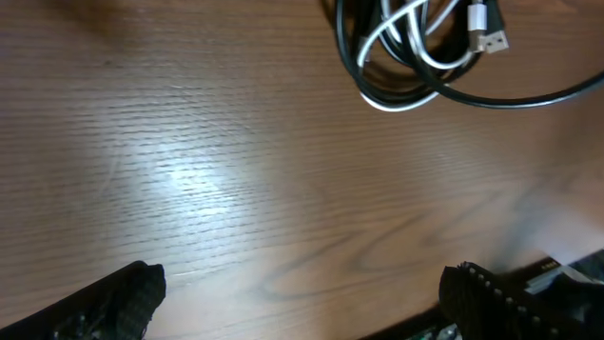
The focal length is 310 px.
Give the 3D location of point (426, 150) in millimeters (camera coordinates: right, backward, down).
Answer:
(102, -253, -16)

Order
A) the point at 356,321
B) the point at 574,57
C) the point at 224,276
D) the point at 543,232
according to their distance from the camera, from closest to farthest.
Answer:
the point at 224,276, the point at 574,57, the point at 356,321, the point at 543,232

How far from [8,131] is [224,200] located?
10.6 centimetres

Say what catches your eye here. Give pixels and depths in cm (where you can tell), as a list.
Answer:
- white cable (392,109)
- silvery plug (477,20): 17.7 cm
- wooden bench (236,170): 18.9 cm

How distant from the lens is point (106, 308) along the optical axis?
7.4 centimetres

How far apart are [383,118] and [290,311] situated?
200mm

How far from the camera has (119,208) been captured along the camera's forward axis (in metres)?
0.17

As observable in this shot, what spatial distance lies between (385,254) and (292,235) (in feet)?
0.40

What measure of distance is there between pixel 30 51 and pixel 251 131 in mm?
100

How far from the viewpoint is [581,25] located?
0.830 feet

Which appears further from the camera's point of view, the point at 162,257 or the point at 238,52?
the point at 162,257

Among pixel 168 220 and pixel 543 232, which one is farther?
pixel 543 232

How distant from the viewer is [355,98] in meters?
0.20

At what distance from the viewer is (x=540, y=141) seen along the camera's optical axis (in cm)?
32.4

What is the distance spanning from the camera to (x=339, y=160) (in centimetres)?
21.8

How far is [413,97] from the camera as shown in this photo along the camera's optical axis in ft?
0.67

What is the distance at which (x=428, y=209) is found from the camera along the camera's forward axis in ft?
0.98

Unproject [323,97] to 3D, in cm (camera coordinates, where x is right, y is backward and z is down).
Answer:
(1.3, -18.7, -4.4)
